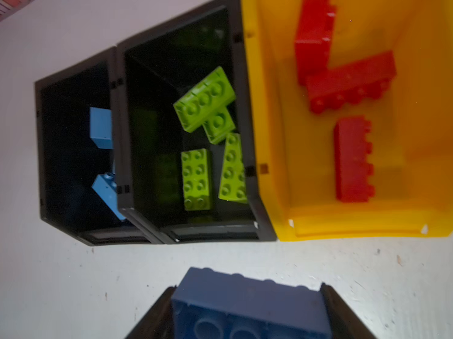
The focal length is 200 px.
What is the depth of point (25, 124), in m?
0.369
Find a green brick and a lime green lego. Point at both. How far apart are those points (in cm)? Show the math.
Green brick: at (218, 125), depth ≈ 22.3 cm
Lime green lego: at (212, 94), depth ≈ 21.1 cm
Difference across the image ≈ 2.8 cm
Depth difference = 22.3 - 21.1 = 1.2 cm
Straight-line distance = sqrt(difference across the image^2 + depth difference^2) = sqrt(2.8^2 + 1.2^2) = 3.0 cm
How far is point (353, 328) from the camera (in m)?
0.067
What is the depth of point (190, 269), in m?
0.096
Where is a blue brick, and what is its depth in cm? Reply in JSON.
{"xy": [242, 320], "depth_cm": 7.9}
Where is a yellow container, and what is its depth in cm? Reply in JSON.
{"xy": [435, 158], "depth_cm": 13.2}
